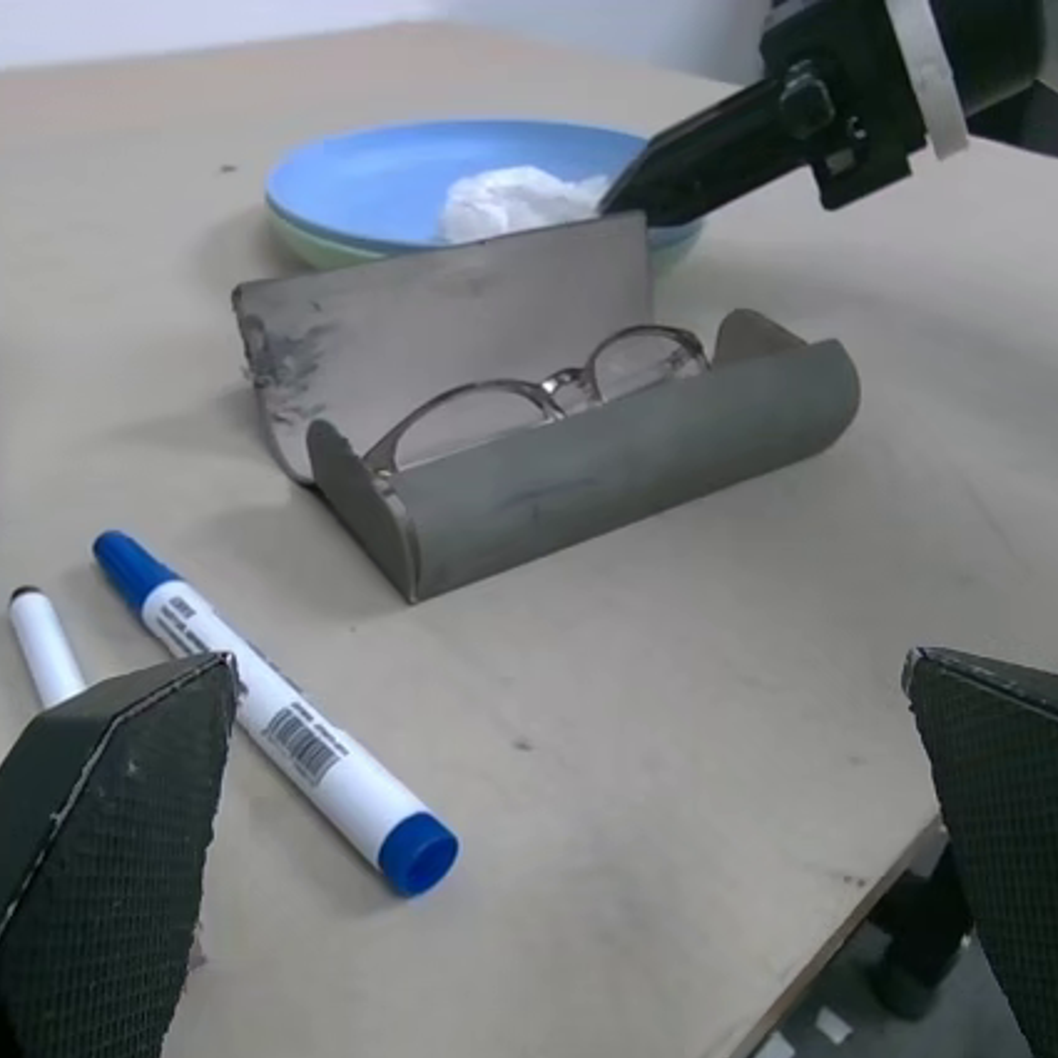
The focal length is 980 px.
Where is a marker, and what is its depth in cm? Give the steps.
Position in the image: (357, 795)
Opposite edges: (247, 730), (292, 686)
Size in the image = √((292 − 247)² + (730 − 686)²) = 63 px
Physical size ≈ 1.2 cm
Distance = focal length × physical size ÷ size in the image = 980 × 1.2 ÷ 63 = 18.7 cm
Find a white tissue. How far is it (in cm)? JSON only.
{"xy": [519, 197], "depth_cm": 36.7}
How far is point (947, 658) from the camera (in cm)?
9.6
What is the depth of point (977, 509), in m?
0.284
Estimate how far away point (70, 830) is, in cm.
6.6
